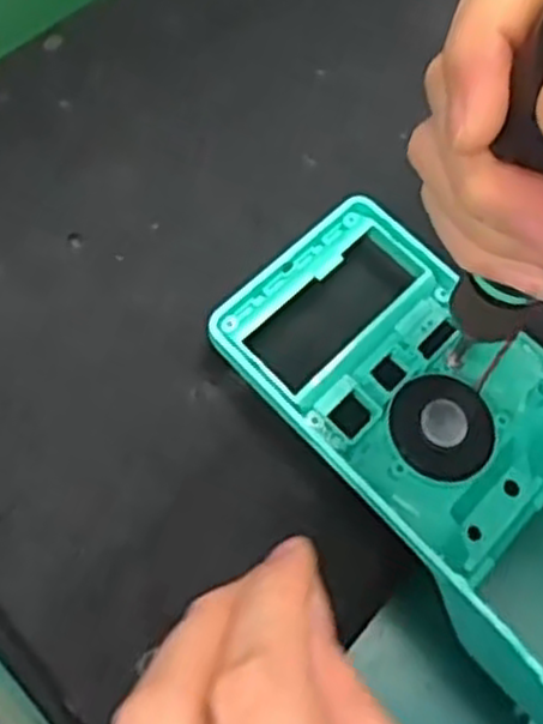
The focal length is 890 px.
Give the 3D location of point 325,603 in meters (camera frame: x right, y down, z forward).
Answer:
(0.013, 0.057, 0.239)

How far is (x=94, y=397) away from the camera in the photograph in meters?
0.311

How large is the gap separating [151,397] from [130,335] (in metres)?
0.023

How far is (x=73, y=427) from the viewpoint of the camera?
307mm

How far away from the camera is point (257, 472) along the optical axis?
0.309 metres

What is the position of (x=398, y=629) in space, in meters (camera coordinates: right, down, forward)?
(0.042, 0.086, 0.326)

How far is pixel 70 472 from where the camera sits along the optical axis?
0.303 m

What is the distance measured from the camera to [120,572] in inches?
11.55

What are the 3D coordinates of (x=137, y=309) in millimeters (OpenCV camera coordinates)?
(-48, -20, 321)

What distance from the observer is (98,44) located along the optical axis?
1.203 ft

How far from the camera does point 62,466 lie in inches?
11.93

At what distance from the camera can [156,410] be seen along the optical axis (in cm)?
31.2

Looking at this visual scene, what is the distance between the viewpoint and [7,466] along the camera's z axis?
0.301 metres

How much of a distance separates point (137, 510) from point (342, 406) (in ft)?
0.242

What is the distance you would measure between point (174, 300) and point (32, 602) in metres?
0.106
